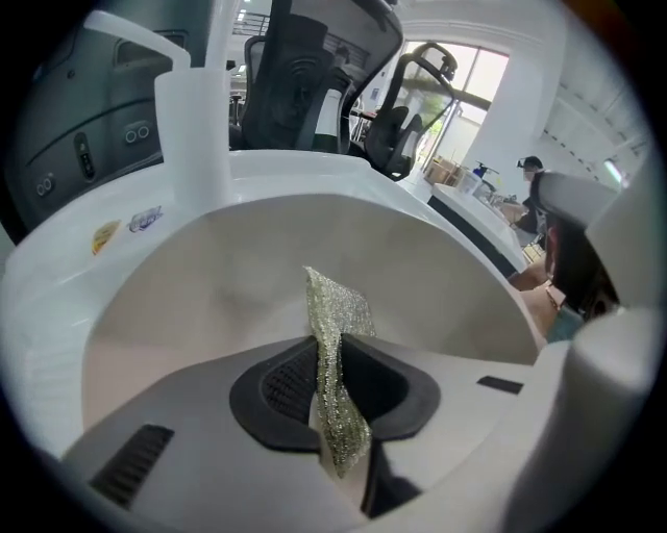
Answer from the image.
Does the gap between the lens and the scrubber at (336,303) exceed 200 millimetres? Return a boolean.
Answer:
False
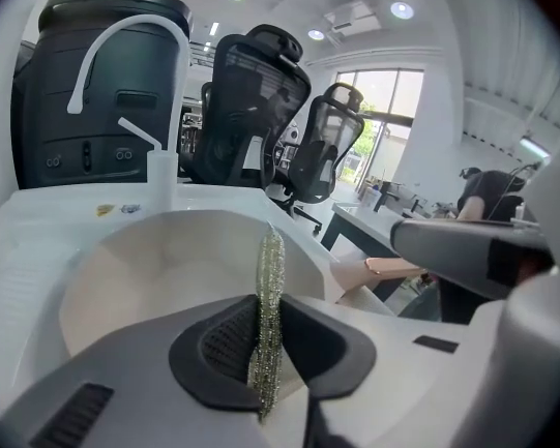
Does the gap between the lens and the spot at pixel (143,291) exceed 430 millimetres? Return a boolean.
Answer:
False
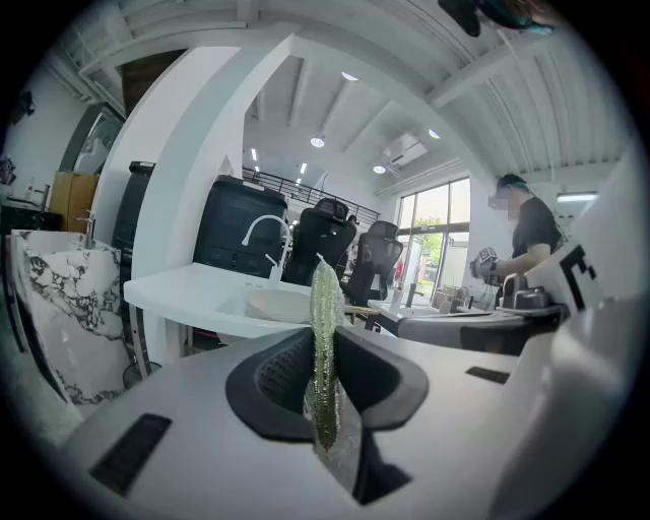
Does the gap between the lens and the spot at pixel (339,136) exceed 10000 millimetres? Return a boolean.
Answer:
False
